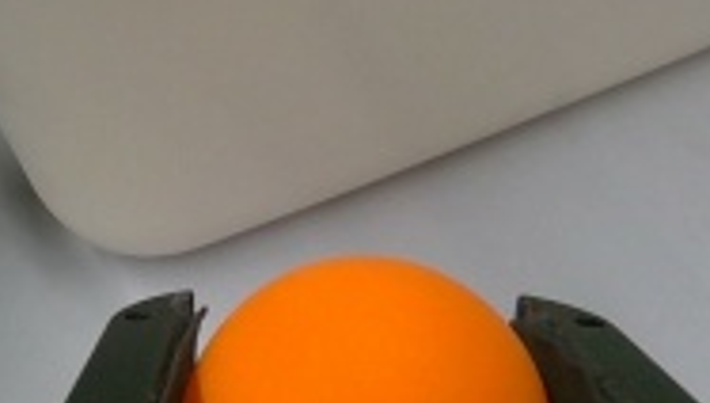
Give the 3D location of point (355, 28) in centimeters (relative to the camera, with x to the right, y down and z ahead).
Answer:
(-0.1, -3.6, 17.8)

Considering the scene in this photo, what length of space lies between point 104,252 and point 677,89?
0.170m

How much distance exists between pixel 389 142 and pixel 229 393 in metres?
0.147

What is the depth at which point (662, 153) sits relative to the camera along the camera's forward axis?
0.238 meters

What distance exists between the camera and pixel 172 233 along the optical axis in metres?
0.202

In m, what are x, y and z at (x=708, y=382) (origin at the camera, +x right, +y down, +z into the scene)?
(0.080, 0.041, 0.192)

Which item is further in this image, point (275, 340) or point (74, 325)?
point (74, 325)

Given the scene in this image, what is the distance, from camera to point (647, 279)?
211mm

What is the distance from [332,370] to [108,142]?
0.122m

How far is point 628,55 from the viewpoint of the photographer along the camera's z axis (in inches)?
9.15

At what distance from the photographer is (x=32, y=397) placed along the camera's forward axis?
191 mm

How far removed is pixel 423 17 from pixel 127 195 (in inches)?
3.02

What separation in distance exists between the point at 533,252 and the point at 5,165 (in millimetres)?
153

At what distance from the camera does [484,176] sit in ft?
0.766

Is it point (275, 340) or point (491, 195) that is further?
point (491, 195)

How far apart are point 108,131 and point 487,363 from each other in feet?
0.402

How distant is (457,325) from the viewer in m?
0.073

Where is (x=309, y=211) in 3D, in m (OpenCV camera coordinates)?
(-0.013, 0.003, 0.227)

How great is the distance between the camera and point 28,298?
0.689ft

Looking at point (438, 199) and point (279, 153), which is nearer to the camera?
point (279, 153)

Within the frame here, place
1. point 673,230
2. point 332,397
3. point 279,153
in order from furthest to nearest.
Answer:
point 673,230
point 279,153
point 332,397

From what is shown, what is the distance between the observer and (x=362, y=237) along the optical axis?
22.1 cm

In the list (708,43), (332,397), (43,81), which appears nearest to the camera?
(332,397)
